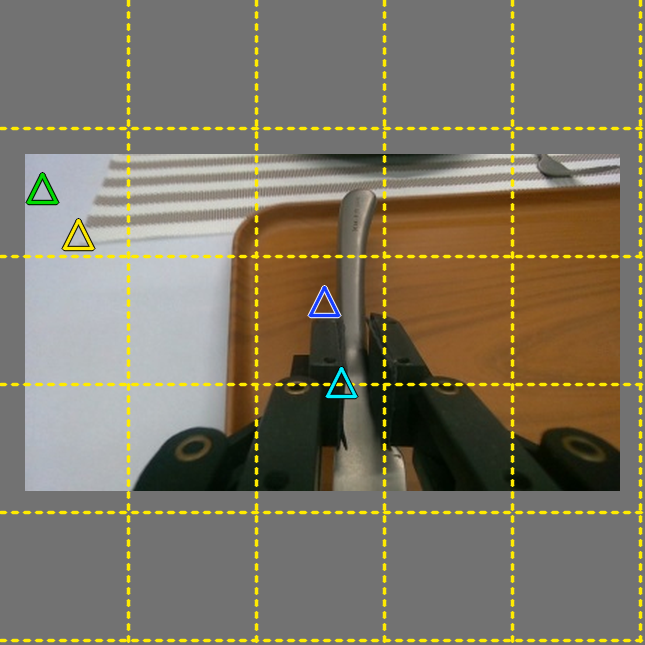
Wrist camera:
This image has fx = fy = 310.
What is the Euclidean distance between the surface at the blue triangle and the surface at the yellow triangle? 162 millimeters
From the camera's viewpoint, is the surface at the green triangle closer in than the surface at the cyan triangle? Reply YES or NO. NO
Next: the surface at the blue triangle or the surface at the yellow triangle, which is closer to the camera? the surface at the blue triangle
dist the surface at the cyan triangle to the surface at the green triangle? 266 millimeters
